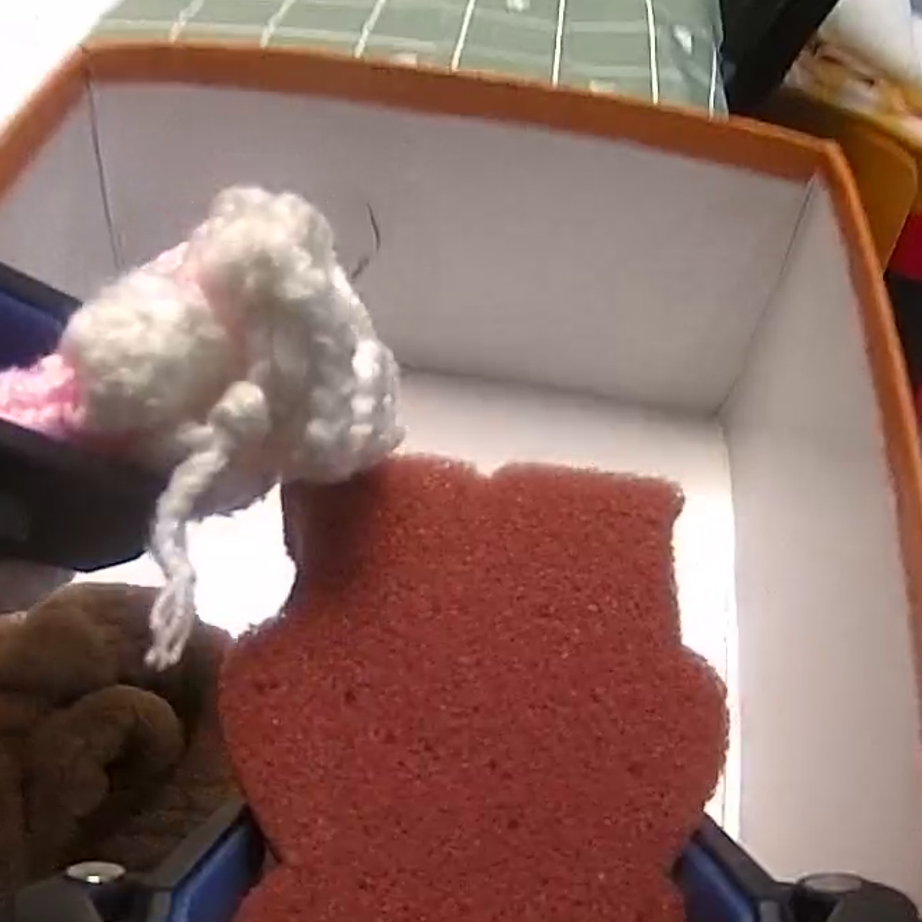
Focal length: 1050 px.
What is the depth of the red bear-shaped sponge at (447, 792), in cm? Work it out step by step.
Real size ~ 6.0 cm
Opposite edges: (242, 792), (712, 794)
Size in the image = sqrt((712 - 242)**2 + (794 - 792)**2) = 470 px
Depth = focal length * real size / size in the image = 1050 * 6.0 / 470 = 13.4 cm
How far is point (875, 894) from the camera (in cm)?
9.5
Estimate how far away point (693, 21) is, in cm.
53.2
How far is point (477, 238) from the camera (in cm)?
29.1
